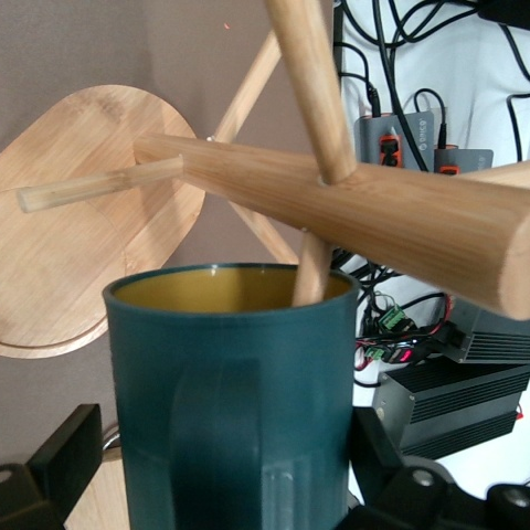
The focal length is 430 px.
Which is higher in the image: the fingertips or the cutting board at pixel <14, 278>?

the cutting board at pixel <14, 278>

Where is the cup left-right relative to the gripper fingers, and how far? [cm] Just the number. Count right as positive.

+0.6

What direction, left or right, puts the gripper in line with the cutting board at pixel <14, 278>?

left

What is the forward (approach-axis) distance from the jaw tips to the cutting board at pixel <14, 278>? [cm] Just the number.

13.8

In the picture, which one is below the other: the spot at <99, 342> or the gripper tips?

the gripper tips

